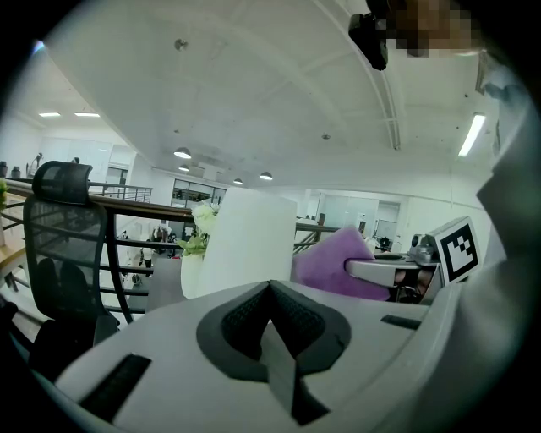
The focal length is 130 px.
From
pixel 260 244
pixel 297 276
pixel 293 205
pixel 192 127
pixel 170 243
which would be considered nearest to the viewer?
pixel 260 244

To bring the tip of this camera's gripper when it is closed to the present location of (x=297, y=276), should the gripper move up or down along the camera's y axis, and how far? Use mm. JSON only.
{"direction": "down", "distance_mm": 49}

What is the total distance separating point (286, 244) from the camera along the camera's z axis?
169mm

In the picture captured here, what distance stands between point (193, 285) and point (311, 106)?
10.952 ft

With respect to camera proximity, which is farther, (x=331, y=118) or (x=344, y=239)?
(x=331, y=118)

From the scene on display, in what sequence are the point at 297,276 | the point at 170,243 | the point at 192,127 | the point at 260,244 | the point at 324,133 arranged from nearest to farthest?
1. the point at 260,244
2. the point at 297,276
3. the point at 170,243
4. the point at 324,133
5. the point at 192,127

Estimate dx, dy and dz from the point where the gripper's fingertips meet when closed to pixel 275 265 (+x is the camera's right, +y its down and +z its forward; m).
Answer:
(-0.002, 0.010, 0.047)

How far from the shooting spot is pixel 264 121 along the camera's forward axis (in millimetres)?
2934

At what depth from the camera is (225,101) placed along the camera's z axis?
227.6 cm

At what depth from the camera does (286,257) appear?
17.0cm

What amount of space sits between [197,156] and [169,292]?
633.3 centimetres

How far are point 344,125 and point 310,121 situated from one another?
79.6 cm

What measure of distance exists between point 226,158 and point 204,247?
5943 mm

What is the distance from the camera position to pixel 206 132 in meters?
3.421

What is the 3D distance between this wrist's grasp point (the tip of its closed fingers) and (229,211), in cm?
9.8

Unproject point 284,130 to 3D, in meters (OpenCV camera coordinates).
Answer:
(0.385, -2.367, 3.134)

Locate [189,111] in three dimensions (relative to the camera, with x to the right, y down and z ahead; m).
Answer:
(-2.109, -2.746, 2.435)

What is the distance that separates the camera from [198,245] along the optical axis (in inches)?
13.34

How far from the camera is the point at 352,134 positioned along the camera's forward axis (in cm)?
246.1

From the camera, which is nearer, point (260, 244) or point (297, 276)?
point (260, 244)

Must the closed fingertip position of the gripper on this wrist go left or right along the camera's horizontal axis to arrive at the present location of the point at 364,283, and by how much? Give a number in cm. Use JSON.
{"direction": "right", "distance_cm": 13.4}

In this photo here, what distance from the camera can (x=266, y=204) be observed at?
0.157 m

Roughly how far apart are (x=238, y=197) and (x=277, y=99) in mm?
3203

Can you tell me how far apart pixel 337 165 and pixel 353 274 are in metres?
4.354

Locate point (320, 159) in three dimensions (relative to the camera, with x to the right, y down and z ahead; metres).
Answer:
(1.623, -1.835, 3.770)

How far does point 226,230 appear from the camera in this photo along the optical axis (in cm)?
15.5
